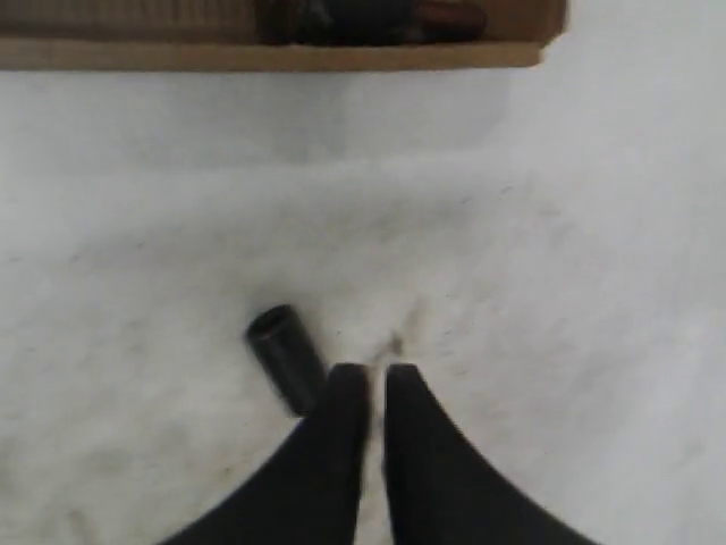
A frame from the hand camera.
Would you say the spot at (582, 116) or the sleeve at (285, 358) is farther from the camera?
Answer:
spot at (582, 116)
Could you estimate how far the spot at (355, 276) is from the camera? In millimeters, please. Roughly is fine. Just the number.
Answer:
209
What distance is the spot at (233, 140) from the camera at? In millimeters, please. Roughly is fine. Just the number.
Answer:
181
